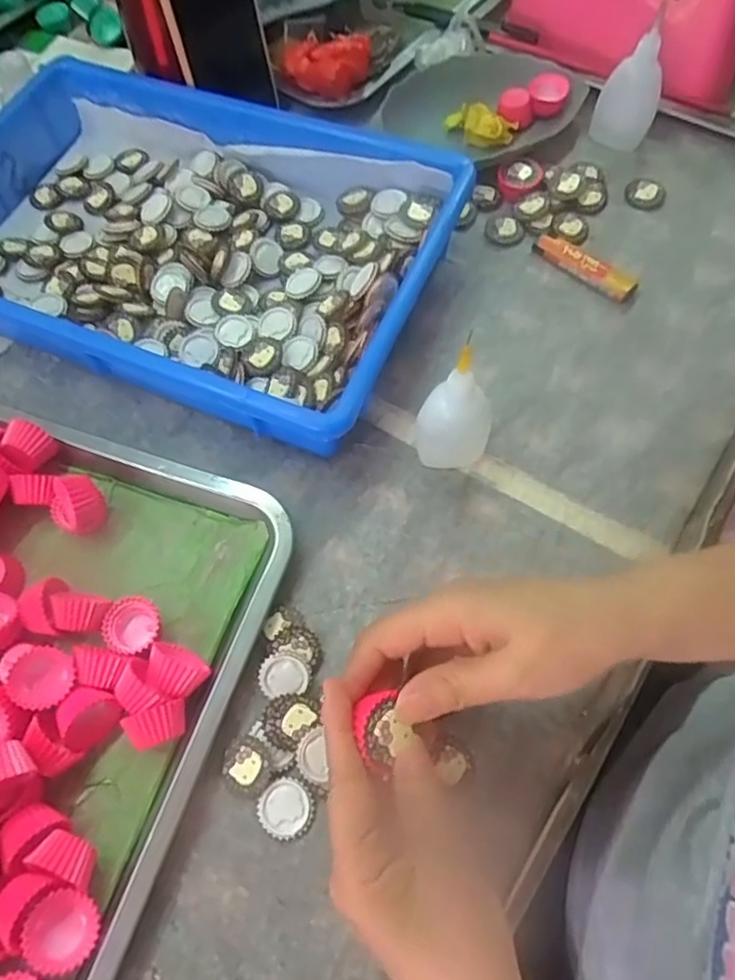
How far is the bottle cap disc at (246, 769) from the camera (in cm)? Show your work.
Endpoints: (246, 735), (246, 795)
True size: about 3.1 cm
Apparent size = 795 - 735 = 60 px
Focal length: about 660 px
Depth = focal length * true size / apparent size = 660 * 3.1 / 60 = 34.1 cm
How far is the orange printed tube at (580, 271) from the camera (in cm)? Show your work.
Endpoints: (538, 239), (632, 294)
True size: about 8.0 cm
Apparent size = sqrt((632 - 538)^2 + (294 - 239)^2) = 109 px
Depth = focal length * true size / apparent size = 660 * 8.0 / 109 = 48.4 cm
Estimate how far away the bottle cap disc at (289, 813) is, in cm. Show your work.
Endpoints: (284, 776), (284, 841)
True size: about 3.3 cm
Apparent size = 841 - 776 = 65 px
Depth = focal length * true size / apparent size = 660 * 3.3 / 65 = 33.5 cm
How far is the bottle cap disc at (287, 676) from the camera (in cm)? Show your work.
Endpoints: (257, 675), (311, 675)
True size: about 2.9 cm
Apparent size = 311 - 257 = 54 px
Depth = focal length * true size / apparent size = 660 * 2.9 / 54 = 35.4 cm
